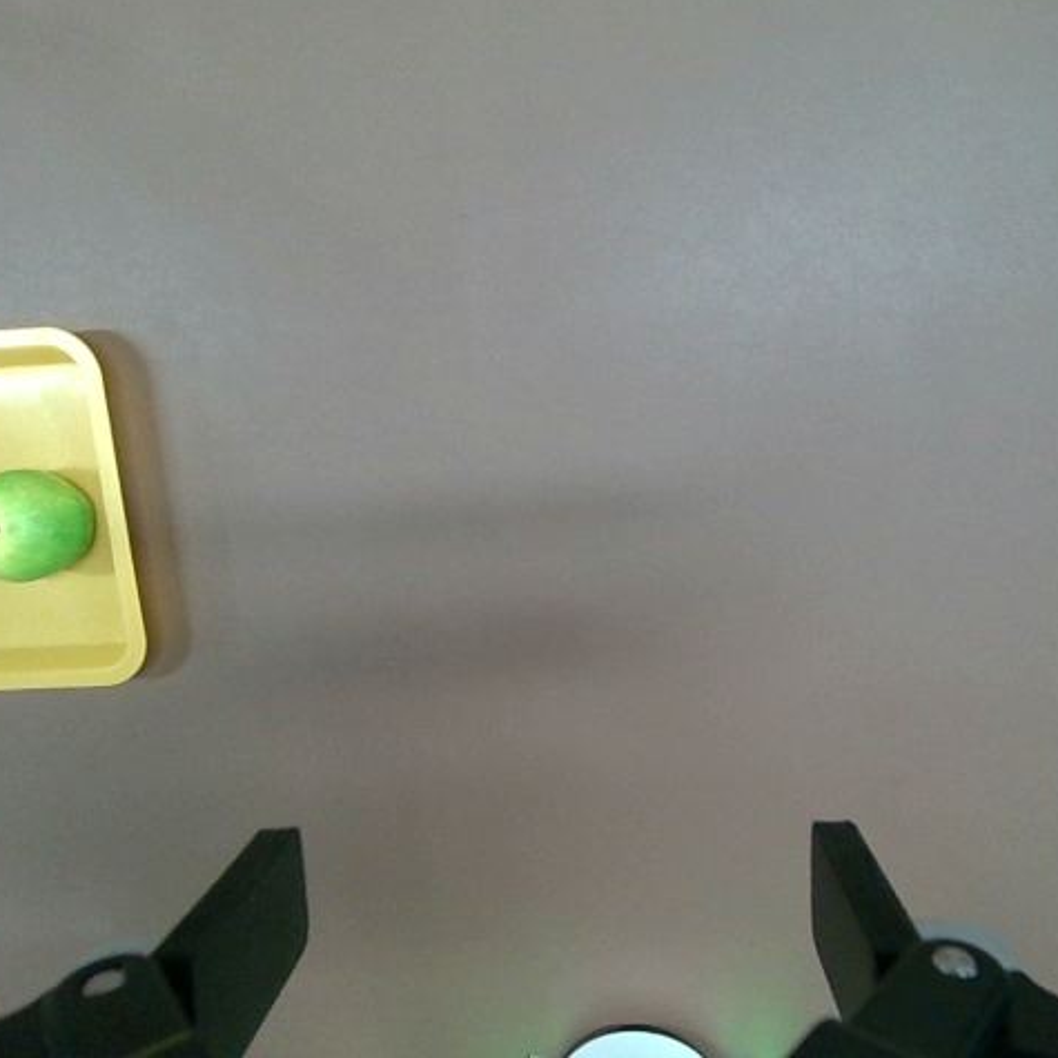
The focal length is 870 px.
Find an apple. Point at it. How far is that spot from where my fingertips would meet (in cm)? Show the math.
Where the fingertips would meet: at (558, 840), depth: about 16.4 cm
Apple: at (23, 524), depth: about 57.8 cm
Ahead = object depth - fingertip depth = 57.8 - 16.4 = 41.4 cm
Right of the fingertips: about -39.0 cm
Down from the fingertips: about -6.1 cm
Straight-line distance = sqrt(ahead^2 + right^2 + down^2) = sqrt(41.4^2 + (-39.0)^2 + (-6.1)^2) = 57.2 cm
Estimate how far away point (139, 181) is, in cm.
59.7
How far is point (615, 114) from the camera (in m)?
0.566
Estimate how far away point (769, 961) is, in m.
0.685
